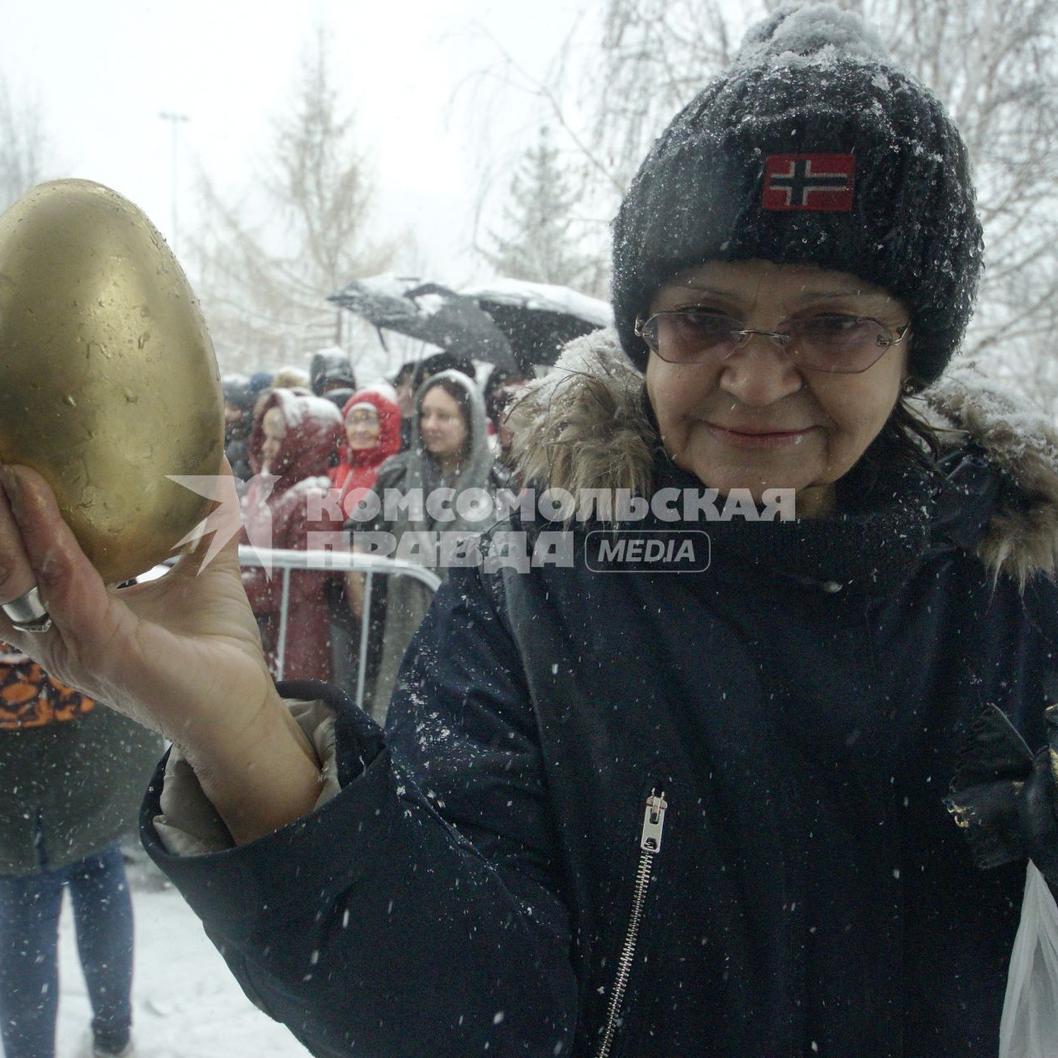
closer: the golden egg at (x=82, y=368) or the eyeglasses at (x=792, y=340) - the golden egg
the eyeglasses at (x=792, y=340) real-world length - 157 mm
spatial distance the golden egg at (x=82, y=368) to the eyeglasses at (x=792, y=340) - 397 mm
